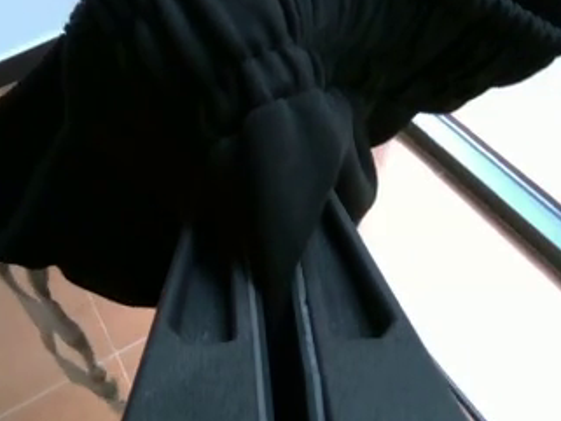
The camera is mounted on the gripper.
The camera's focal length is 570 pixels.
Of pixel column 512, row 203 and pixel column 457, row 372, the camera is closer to pixel column 457, row 372.
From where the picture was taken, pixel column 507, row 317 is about 1.23 m away.
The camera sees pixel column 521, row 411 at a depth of 1.13 m.
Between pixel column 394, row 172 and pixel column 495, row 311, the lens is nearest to pixel column 495, row 311.
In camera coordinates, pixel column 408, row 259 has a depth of 1.31 m.
